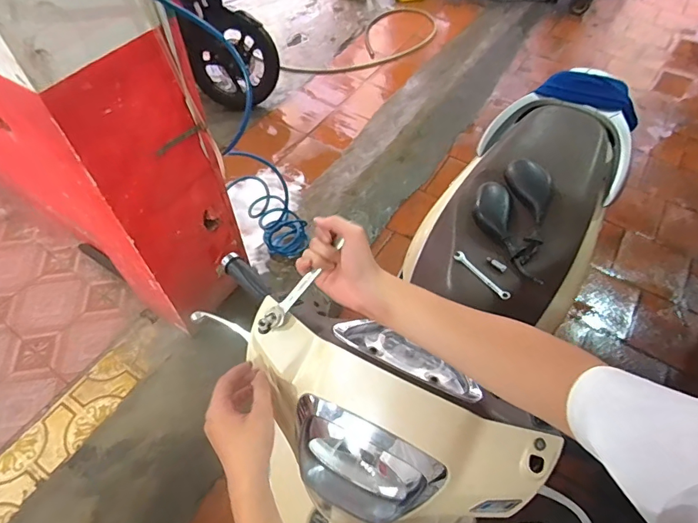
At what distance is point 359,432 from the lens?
1.816 feet

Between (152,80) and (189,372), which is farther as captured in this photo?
(189,372)

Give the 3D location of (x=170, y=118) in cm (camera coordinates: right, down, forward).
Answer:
(-44.6, -35.8, 112.2)

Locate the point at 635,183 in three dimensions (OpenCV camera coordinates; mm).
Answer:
(1427, -391, 2173)

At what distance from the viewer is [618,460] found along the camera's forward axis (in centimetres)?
35.3

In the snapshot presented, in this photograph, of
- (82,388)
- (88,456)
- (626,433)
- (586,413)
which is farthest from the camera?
(82,388)

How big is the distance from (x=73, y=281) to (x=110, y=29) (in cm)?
126.1

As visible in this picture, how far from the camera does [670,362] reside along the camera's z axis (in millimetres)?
1599

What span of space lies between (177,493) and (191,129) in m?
1.165

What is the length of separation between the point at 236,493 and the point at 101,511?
1.128 metres

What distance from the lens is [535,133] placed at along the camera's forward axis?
3.970ft

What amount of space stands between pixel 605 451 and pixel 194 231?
1271mm

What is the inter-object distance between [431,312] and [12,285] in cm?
196.7

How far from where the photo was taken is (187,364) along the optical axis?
162.8 centimetres

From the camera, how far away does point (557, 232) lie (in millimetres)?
1014

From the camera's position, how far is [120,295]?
179.5 centimetres

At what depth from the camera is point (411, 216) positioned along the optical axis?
2095 millimetres

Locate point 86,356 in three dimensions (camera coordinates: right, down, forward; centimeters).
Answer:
(-97.5, 35.3, 166.9)

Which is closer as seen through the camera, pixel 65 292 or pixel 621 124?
pixel 621 124

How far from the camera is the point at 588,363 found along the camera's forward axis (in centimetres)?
45.9

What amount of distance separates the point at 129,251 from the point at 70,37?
0.583 m

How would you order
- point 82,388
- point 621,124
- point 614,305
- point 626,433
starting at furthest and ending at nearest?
point 614,305, point 82,388, point 621,124, point 626,433

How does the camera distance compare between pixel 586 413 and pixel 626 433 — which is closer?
pixel 626 433
